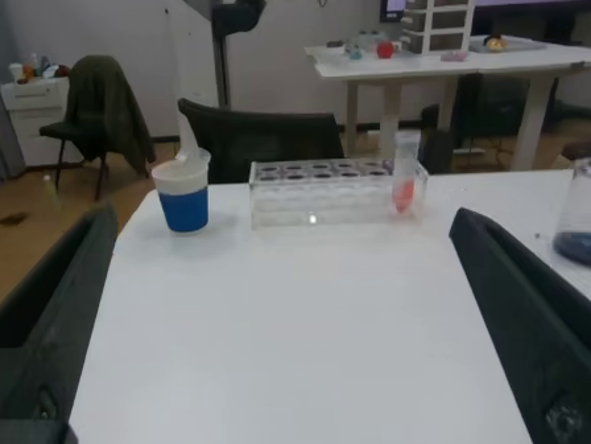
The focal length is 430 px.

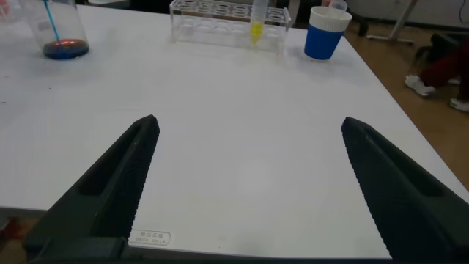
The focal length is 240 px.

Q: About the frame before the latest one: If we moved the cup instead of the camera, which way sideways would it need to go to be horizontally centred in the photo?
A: Right
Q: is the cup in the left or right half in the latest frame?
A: Right
